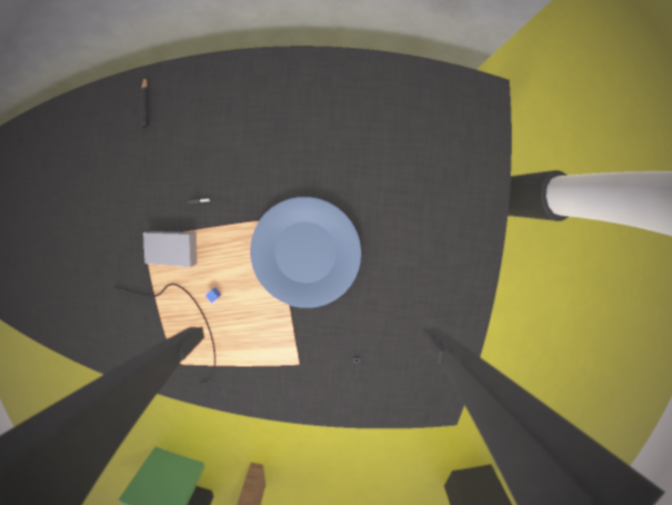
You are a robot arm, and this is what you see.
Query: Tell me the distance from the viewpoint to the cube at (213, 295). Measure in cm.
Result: 42.0
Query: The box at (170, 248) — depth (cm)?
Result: 40.1
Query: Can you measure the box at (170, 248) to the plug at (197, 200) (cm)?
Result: 8.7
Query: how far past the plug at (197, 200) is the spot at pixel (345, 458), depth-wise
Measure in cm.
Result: 92.9
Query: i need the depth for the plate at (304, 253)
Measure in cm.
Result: 42.0
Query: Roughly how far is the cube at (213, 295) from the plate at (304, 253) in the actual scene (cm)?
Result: 16.2
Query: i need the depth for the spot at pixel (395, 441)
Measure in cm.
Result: 130.8
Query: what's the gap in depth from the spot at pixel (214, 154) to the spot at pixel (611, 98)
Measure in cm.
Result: 56.0
